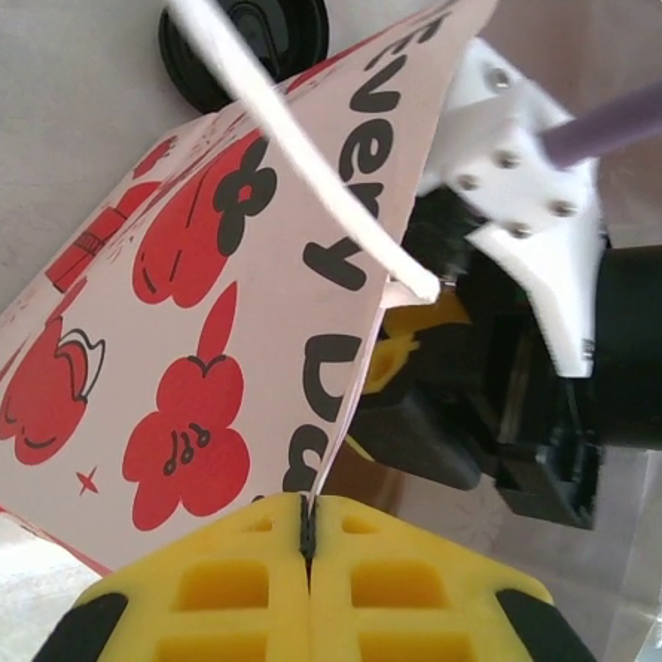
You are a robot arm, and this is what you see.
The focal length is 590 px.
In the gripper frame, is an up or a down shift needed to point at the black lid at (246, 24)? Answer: Up
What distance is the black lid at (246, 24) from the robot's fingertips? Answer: Approx. 12.6 inches
